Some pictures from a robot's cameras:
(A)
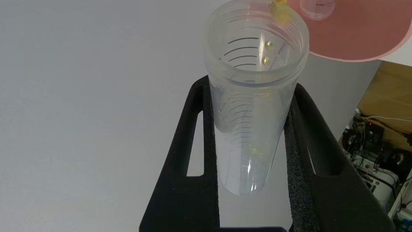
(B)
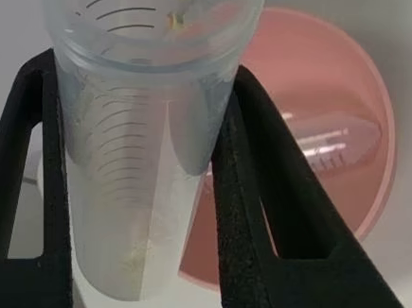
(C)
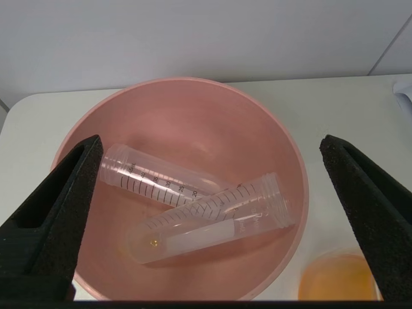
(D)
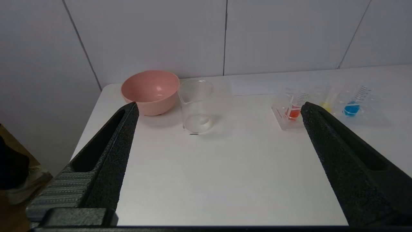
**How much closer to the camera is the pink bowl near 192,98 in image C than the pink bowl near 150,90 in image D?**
37.6 cm

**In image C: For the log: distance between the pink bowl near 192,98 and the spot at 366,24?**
17.5 cm

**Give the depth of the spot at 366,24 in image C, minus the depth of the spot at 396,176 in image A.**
-192.6 cm

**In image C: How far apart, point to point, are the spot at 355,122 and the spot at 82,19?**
26.3 cm

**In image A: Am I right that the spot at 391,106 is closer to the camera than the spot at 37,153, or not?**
no

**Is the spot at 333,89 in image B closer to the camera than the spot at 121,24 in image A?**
no

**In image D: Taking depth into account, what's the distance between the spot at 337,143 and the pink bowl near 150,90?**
54.2 cm

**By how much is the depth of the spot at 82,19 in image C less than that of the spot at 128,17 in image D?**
32.2 cm

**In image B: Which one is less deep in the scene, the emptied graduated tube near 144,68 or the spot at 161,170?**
the emptied graduated tube near 144,68

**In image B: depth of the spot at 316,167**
37.4 cm

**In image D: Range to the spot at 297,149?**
45.0 cm

